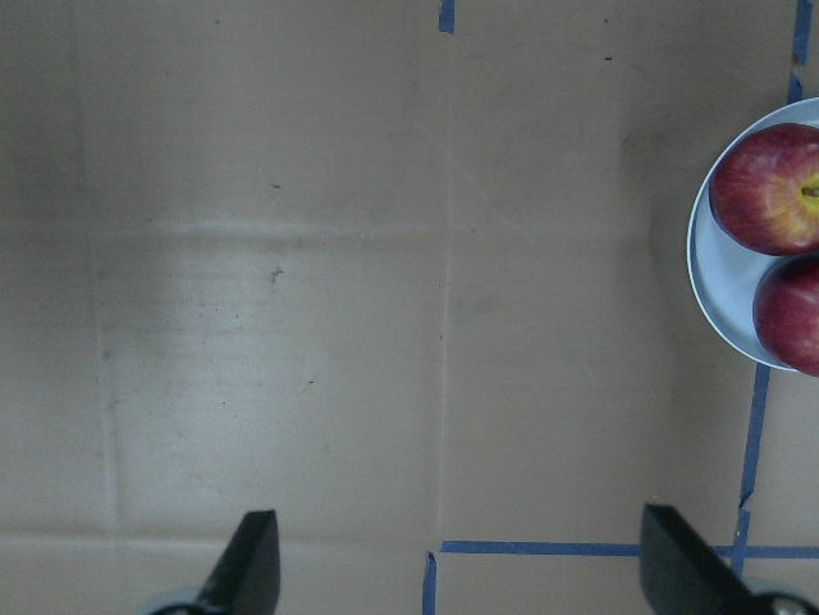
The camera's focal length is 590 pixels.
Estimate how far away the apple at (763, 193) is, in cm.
35.6
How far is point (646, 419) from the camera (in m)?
0.43
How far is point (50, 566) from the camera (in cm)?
45.8
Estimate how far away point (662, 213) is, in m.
0.41
